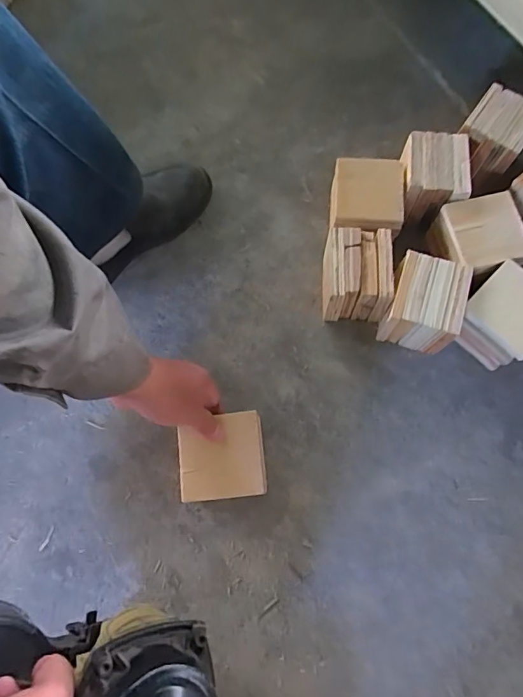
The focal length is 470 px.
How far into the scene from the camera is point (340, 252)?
1.932 feet

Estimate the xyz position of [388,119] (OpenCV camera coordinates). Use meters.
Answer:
(0.205, -0.370, 0.756)

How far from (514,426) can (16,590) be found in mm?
646

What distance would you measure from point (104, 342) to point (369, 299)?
336 millimetres

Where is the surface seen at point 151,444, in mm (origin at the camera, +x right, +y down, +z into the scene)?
(-141, 123, 600)

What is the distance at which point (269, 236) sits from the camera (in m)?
0.699

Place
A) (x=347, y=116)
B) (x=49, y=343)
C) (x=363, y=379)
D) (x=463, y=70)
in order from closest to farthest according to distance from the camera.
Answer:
(x=49, y=343) < (x=363, y=379) < (x=347, y=116) < (x=463, y=70)

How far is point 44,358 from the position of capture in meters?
0.331

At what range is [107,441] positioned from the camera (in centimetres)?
60.6

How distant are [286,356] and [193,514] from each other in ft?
0.769

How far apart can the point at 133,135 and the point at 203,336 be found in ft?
1.229

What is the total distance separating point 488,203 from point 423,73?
1.030 feet

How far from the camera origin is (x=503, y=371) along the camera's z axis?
627 mm

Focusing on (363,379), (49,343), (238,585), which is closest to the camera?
(49,343)

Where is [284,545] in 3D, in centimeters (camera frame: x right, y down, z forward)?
(2.7, 23.9, 56.8)

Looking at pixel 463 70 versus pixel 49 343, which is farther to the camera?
pixel 463 70

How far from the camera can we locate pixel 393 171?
0.630 meters

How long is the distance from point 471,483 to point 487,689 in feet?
0.721

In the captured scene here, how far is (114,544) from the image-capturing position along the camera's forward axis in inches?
22.52

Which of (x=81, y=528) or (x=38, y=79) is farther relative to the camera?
(x=81, y=528)

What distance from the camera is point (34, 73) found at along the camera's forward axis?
1.275ft

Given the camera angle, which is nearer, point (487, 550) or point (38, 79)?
point (38, 79)

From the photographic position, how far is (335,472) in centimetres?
58.9
